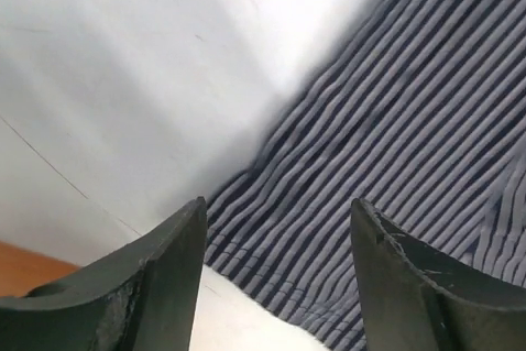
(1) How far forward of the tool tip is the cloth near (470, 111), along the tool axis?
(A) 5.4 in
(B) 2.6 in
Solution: B
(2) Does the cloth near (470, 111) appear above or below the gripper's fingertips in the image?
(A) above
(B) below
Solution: A
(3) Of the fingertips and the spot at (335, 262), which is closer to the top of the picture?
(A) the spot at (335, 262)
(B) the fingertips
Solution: B
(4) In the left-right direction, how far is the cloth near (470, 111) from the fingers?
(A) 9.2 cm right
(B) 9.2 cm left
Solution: A
